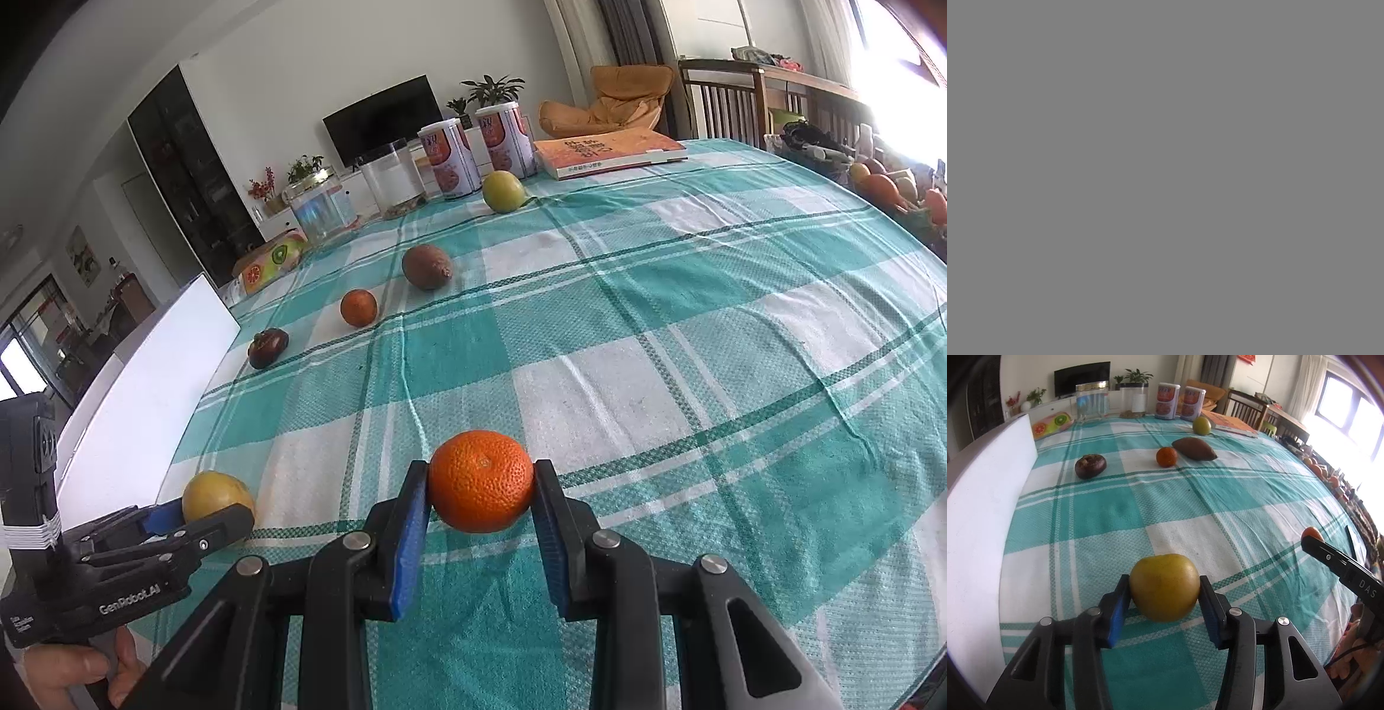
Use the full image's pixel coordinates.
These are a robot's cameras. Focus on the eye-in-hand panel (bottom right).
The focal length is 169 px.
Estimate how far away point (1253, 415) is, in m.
1.466
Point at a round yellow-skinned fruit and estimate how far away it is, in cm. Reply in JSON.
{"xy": [1164, 587], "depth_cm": 9.3}
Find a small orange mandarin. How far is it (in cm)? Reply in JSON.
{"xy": [1166, 457], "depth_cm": 22.7}
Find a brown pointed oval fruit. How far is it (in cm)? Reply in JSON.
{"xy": [1194, 448], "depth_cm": 25.5}
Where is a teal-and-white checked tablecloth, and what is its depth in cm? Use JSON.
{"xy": [1220, 497], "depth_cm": 21.7}
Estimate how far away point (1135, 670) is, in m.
0.092
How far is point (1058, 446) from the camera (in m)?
0.270
